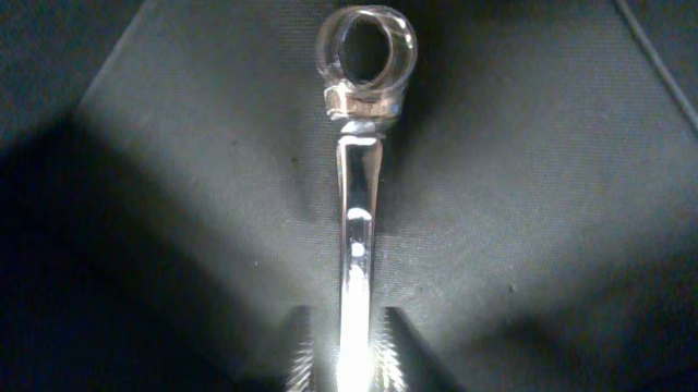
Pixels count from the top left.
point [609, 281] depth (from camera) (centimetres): 10.7
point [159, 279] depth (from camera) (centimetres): 13.2
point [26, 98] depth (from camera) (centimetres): 9.4
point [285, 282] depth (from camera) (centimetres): 12.5
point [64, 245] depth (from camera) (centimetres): 12.9
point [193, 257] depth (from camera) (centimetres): 12.6
